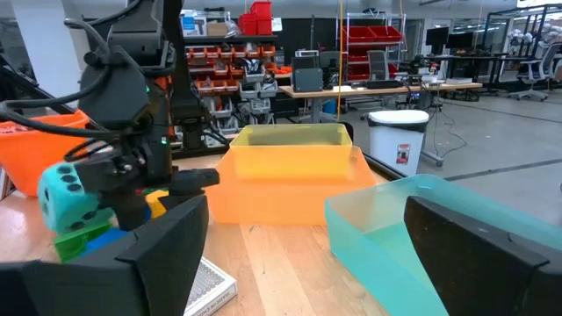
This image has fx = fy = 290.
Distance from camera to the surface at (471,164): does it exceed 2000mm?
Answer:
yes
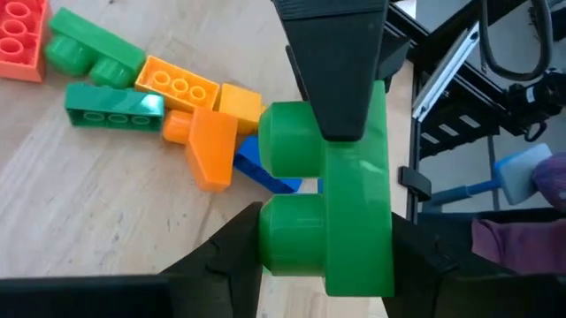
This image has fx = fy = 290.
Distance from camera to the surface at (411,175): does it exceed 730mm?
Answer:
no
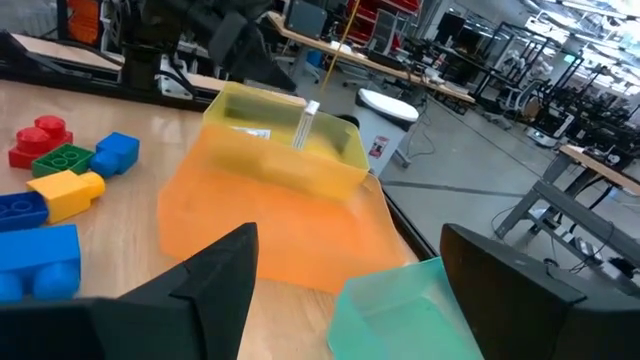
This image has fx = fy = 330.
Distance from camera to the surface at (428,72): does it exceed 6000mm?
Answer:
no
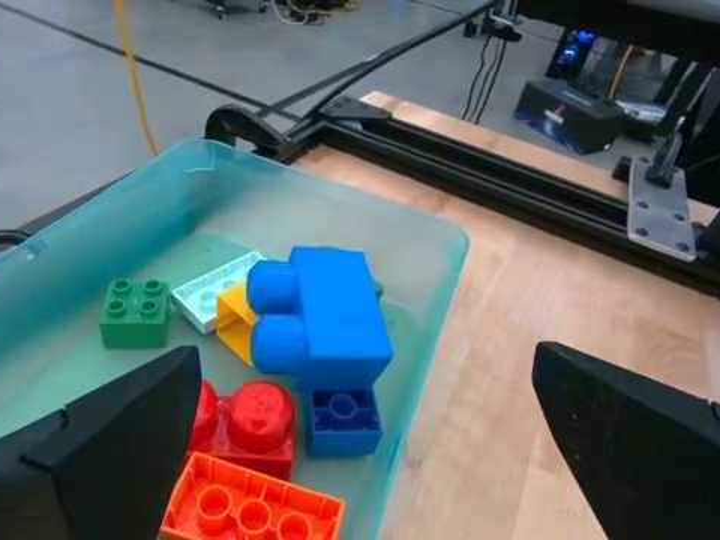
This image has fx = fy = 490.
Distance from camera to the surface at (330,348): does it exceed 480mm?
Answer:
no
